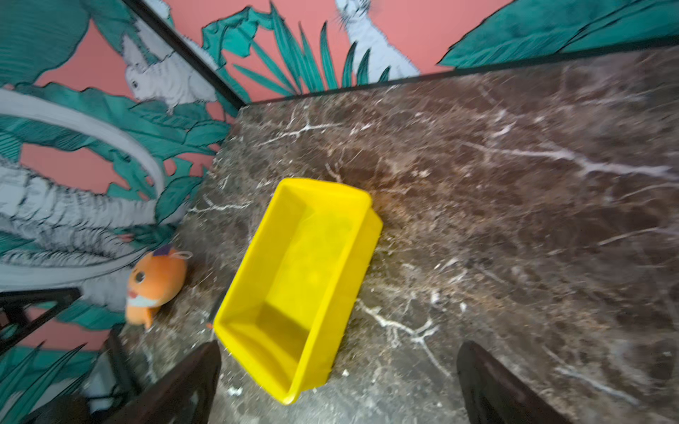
### hey which is further back, the spot at <349, 360> or the spot at <125, 318>
spot at <125, 318>

### hey which is further back, the spot at <123, 151> or the spot at <210, 87>
spot at <210, 87>

### hey which is further back, the spot at <262, 112> or the spot at <604, 399>
spot at <262, 112>

### Please estimate how far the spot at <604, 399> lies from the spot at <349, 360>. In centimeters, please. Roughly is fine.
23

### How far from the camera would you say the spot at <306, 219> is? In centimeters, please. Roughly is fine.
43

